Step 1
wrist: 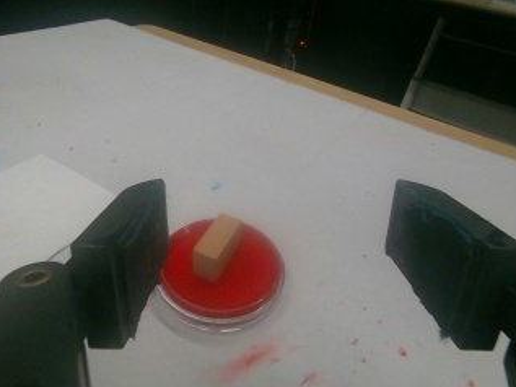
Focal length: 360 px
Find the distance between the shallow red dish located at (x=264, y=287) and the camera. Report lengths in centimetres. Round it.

around 21 cm

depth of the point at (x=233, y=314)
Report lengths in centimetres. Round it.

around 19 cm

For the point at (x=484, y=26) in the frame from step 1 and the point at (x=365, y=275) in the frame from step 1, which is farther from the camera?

the point at (x=484, y=26) in the frame from step 1

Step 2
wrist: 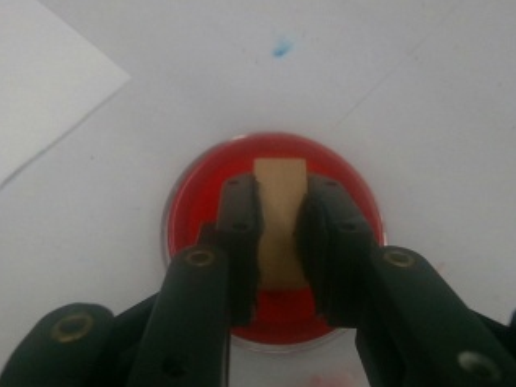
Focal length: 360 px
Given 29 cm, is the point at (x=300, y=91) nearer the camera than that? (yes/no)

yes

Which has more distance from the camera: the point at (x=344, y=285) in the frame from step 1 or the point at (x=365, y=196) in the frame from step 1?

the point at (x=365, y=196) in the frame from step 1

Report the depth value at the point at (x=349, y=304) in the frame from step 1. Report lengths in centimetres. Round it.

around 22 cm

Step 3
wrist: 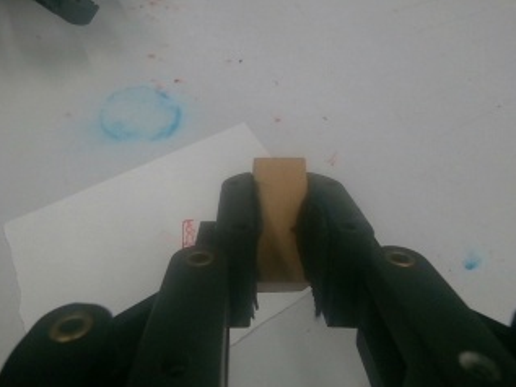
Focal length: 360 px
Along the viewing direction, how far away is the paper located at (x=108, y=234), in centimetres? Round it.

around 18 cm

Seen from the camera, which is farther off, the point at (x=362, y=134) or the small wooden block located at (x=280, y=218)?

the point at (x=362, y=134)

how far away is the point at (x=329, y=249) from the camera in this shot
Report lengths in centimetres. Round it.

around 8 cm

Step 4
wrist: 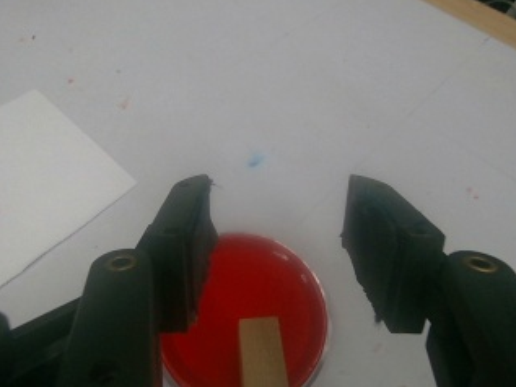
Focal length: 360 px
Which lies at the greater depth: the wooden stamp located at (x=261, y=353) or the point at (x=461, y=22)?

the point at (x=461, y=22)

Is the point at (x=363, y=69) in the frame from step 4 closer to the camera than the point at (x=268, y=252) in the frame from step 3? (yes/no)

no

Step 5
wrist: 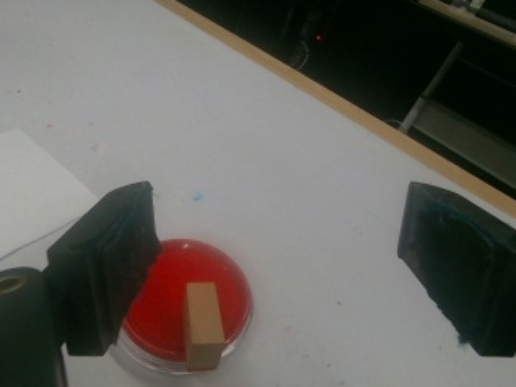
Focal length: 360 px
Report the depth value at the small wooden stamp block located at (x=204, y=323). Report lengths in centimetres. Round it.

around 16 cm

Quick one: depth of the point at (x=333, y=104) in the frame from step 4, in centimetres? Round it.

around 25 cm

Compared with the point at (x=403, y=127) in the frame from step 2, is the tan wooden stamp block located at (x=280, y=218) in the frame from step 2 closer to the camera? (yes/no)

yes

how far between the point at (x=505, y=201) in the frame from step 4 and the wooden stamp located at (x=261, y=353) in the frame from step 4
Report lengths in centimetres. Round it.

around 19 cm

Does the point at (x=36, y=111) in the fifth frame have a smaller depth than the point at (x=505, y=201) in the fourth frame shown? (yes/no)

no

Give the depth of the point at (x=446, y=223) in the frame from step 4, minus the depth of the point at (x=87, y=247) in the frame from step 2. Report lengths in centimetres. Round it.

8 cm

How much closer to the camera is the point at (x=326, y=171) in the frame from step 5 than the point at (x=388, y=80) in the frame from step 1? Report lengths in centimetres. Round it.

126 cm

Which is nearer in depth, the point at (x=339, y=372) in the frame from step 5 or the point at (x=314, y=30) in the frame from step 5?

the point at (x=339, y=372) in the frame from step 5

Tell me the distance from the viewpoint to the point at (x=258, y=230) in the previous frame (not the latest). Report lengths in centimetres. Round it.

around 19 cm

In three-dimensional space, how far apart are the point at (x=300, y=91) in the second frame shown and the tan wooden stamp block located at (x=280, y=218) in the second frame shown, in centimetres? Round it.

around 9 cm

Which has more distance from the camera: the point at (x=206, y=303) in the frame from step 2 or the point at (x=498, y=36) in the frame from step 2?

the point at (x=498, y=36) in the frame from step 2

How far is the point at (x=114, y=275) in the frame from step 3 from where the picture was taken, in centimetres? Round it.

around 17 cm

